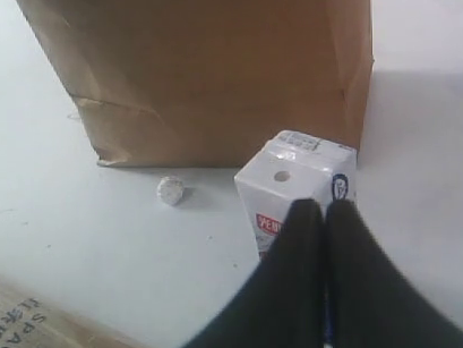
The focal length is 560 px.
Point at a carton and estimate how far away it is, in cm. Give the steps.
Position in the image: (292, 179)
Edge pixels: (245, 208), (347, 147)
Span in pixels = √((347 − 245)² + (208 − 147)²) = 119 px
True span ≈ 5.8 cm
Depth = focal length × true span ÷ span in pixels = 560 × 5.8 ÷ 119 = 27.3 cm
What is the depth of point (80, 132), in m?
0.50
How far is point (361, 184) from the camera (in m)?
0.40
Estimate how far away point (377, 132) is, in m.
0.44
